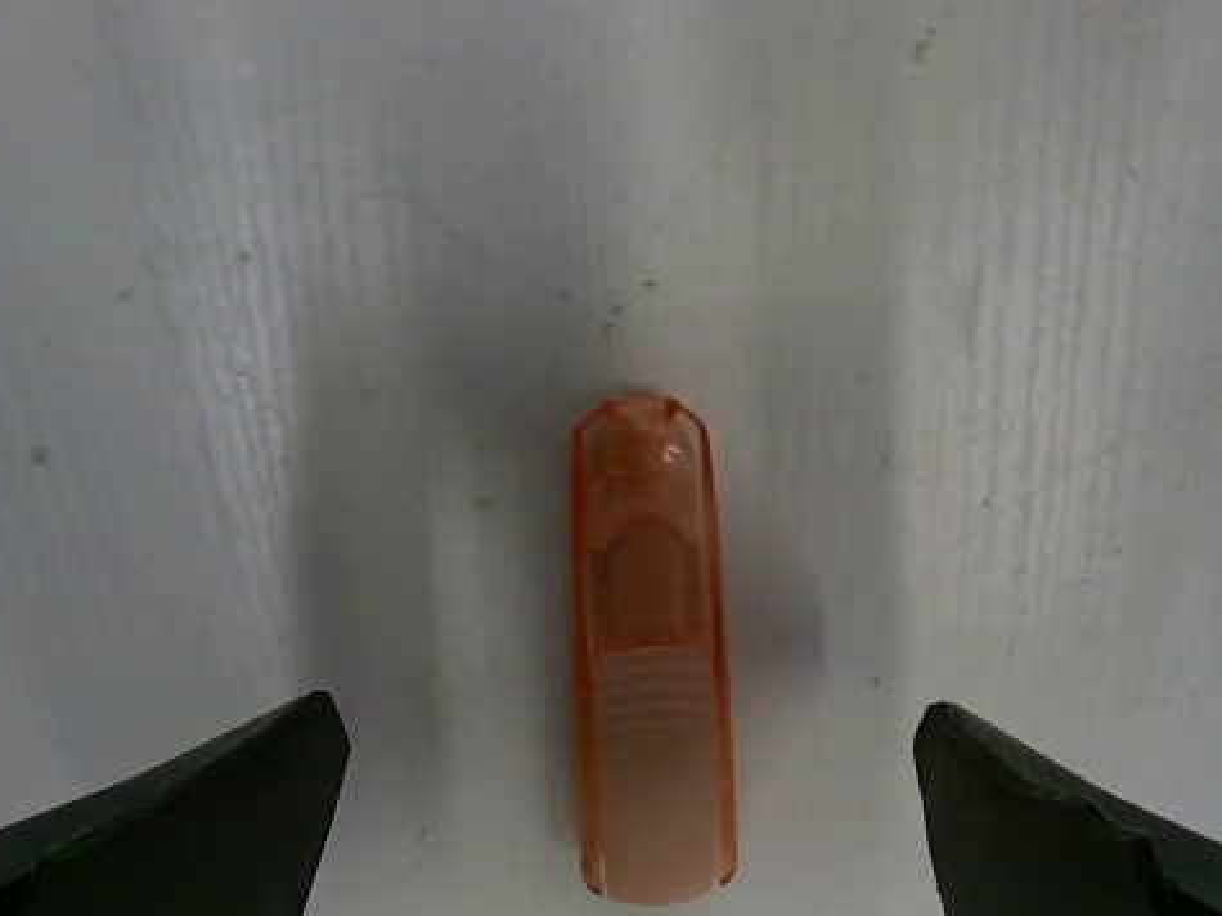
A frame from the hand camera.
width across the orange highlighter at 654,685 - 2.3 cm.
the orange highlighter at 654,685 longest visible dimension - 8.4 cm.
